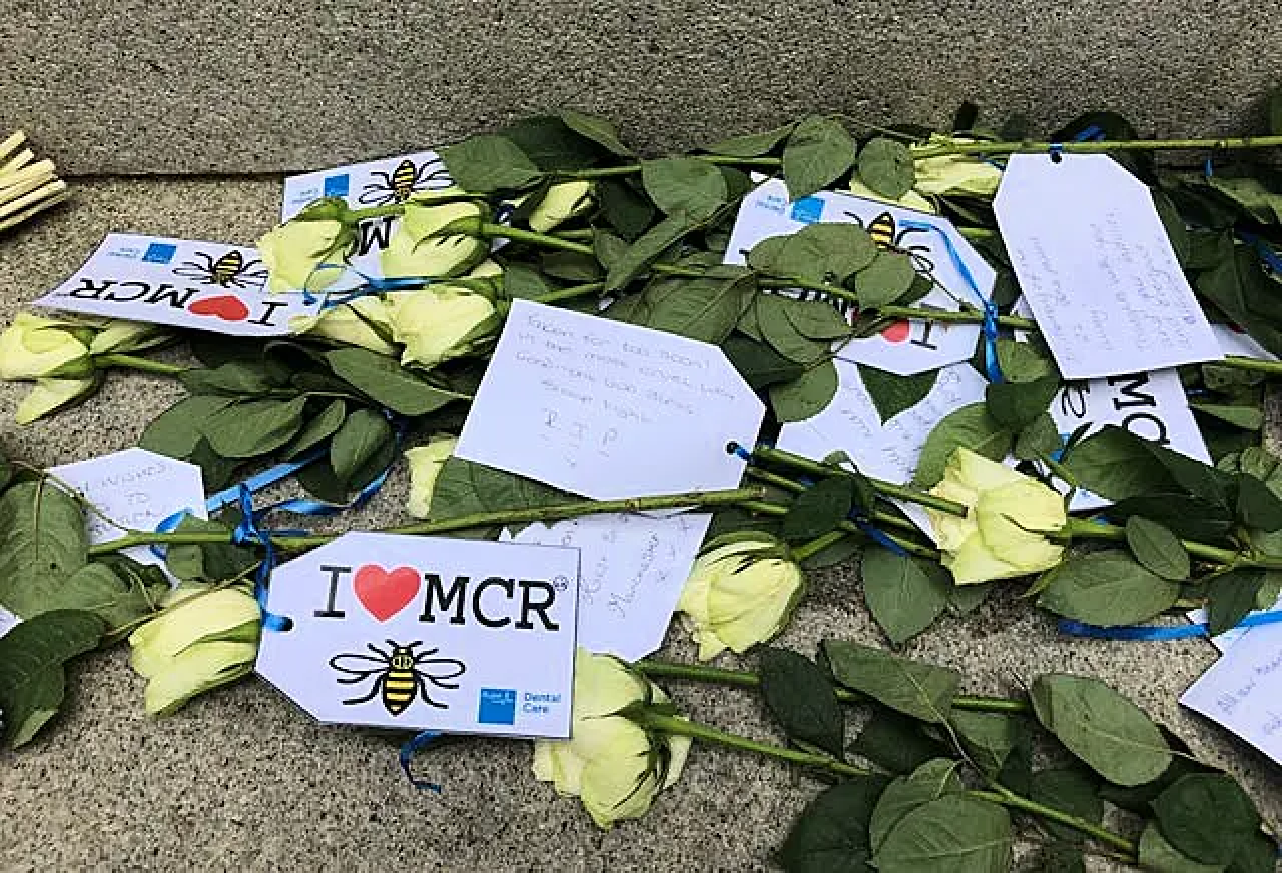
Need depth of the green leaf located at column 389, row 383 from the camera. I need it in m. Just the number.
0.840

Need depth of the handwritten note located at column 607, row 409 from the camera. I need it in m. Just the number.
0.837

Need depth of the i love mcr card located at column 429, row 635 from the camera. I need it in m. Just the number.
0.782

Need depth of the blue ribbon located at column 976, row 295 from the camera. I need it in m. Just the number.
0.882

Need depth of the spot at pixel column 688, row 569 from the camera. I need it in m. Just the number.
0.812

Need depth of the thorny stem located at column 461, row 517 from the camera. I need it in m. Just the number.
0.815

